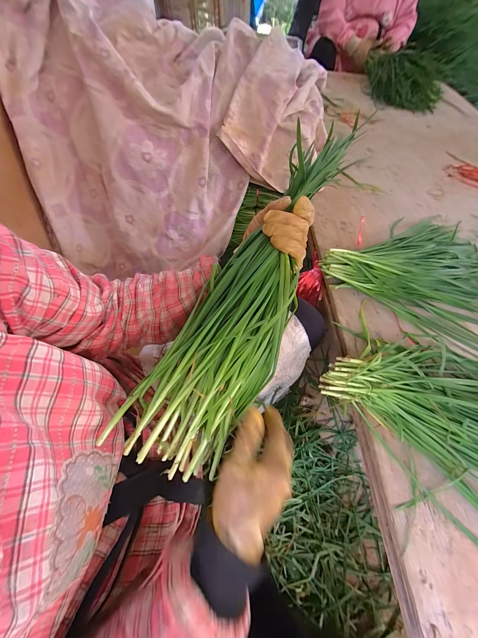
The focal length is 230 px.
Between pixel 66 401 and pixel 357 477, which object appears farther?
pixel 357 477

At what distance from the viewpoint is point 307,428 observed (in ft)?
2.257

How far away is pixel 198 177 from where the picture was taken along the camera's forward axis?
542mm

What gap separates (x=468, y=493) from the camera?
307mm

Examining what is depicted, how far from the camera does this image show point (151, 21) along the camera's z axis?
0.500m

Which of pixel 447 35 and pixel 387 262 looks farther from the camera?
pixel 447 35

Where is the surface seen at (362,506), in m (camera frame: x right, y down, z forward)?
(0.330, 0.499, 0.617)

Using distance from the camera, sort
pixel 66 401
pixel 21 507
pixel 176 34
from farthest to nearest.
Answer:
pixel 176 34, pixel 66 401, pixel 21 507

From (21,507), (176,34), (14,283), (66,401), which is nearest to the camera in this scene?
(21,507)

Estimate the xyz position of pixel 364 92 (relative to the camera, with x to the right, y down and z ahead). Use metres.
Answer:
(0.529, -0.951, 0.969)

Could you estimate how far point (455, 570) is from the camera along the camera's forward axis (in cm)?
27.6

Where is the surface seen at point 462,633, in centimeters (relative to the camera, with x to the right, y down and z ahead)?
(24.5, 34.5, 25.3)

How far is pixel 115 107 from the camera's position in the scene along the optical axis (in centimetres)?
48.0

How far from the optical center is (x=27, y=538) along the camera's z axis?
0.497 ft

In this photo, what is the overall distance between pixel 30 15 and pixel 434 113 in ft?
4.324

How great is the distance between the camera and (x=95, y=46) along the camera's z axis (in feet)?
1.497

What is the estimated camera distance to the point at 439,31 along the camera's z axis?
1242 millimetres

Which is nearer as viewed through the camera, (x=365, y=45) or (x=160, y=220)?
(x=160, y=220)

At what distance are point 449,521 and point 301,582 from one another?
1.211ft

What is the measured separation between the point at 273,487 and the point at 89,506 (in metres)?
0.162

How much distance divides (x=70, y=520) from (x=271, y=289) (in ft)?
0.883

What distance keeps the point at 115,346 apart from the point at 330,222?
55.1 centimetres

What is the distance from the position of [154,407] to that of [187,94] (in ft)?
2.131
